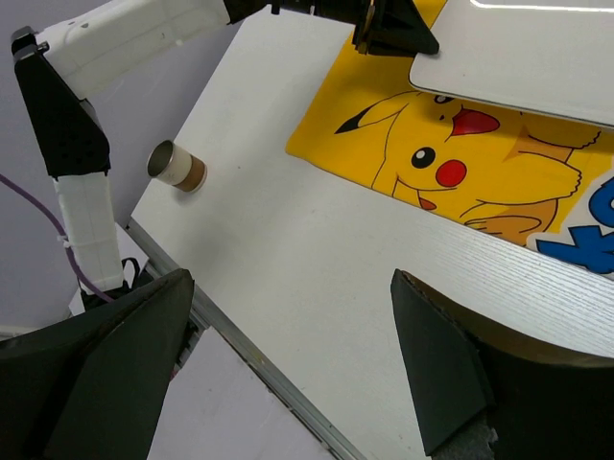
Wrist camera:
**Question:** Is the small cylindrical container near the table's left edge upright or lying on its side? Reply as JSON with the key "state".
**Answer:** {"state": "upright"}

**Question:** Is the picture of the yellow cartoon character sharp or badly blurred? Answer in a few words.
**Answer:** Fairly sharp

**Question:** How much further from the lens than point [526, 247] is point [242, 140]? A rough figure will do. Spell it out.
**Answer:** Thirty-two centimetres.

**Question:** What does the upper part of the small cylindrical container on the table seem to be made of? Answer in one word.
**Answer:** Metal

